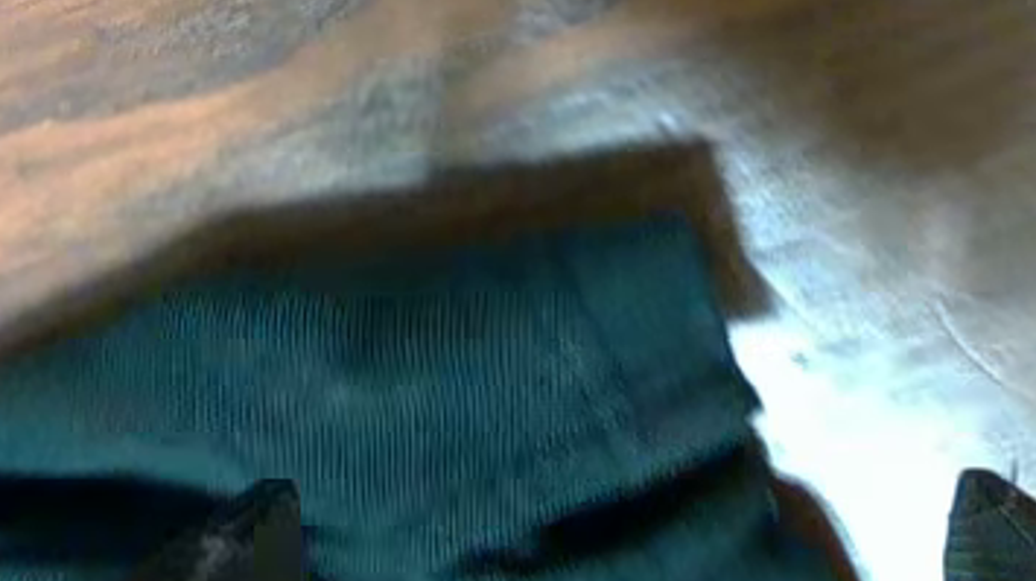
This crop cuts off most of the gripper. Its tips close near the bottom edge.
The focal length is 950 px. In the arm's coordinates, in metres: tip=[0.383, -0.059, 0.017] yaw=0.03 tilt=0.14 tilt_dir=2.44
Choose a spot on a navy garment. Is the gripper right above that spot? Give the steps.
Navy garment: pixel (494, 401)
Spot straight below the gripper: (636, 442)
Error right in the image ≈ -0.017 m
Error up in the image ≈ 0.005 m
Image right, in the arm's axes = (cos(yaw), sin(yaw)) = (cos(0.03), sin(0.03)) = (1.000, 0.030)
Image up, in the arm's axes = (-sin(yaw), cos(yaw)) = (-0.030, 1.000)
Move = error right * image right + error up * image up = -0.017 * (1.000, 0.030) + 0.005 * (-0.030, 1.000) = (-0.017, 0.004) m
Goal = tip + move = (0.383, -0.059) + (-0.017, 0.004) = (0.366, -0.055) m
Length of the move = sqrt((-0.017)^2 + 0.004^2) = 0.017 m
Lined up (within 0.02 m)? 0.017 < 0.02, so yes
